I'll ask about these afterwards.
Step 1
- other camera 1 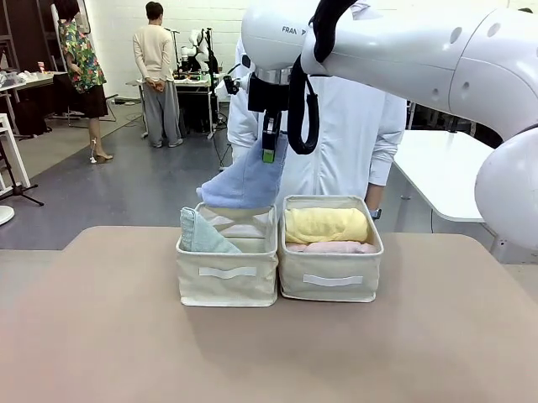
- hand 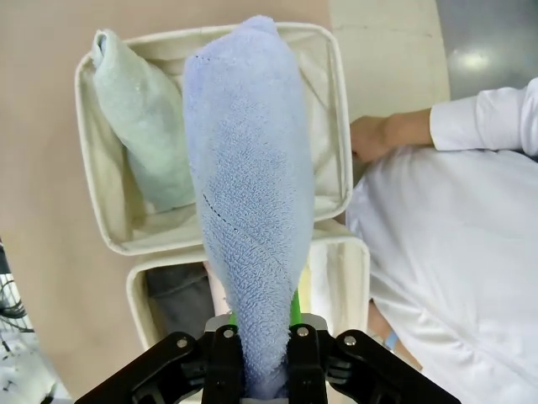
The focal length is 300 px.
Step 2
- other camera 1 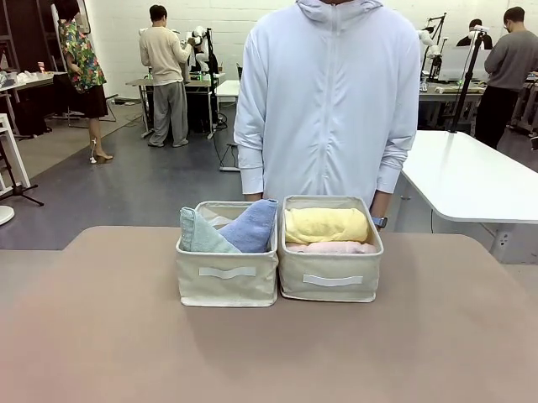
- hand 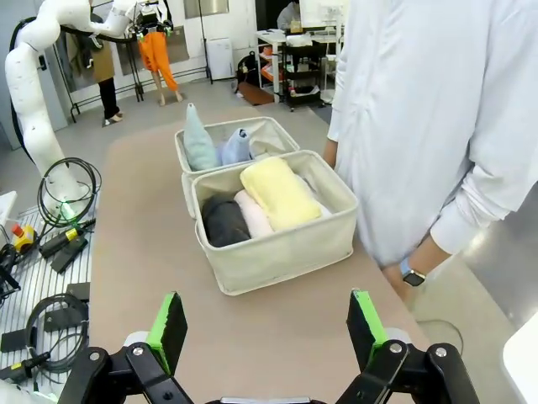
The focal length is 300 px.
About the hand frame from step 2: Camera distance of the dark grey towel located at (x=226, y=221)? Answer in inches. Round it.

23

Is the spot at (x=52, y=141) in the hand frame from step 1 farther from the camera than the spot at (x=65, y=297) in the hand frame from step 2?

no

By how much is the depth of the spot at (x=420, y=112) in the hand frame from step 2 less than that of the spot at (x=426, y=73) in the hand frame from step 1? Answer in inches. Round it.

35

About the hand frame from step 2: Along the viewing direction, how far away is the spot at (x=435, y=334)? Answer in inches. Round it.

50

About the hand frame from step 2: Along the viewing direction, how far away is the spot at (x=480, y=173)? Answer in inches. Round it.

17

